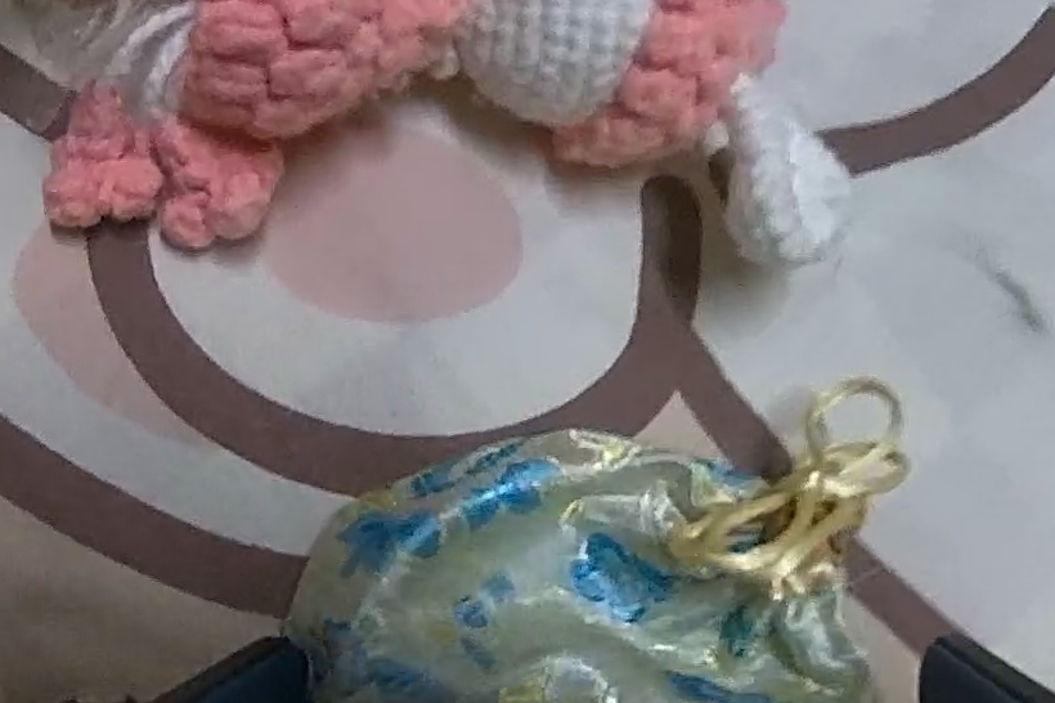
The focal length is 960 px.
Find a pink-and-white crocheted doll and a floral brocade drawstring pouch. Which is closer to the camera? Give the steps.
Pink-and-white crocheted doll: pixel (613, 16), depth: about 14.1 cm
Floral brocade drawstring pouch: pixel (591, 672), depth: about 10.9 cm
Comparison: 10.9 < 14.1
Answer: floral brocade drawstring pouch
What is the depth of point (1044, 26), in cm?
21.8
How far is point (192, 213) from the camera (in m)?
0.145
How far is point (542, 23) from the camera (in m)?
0.142
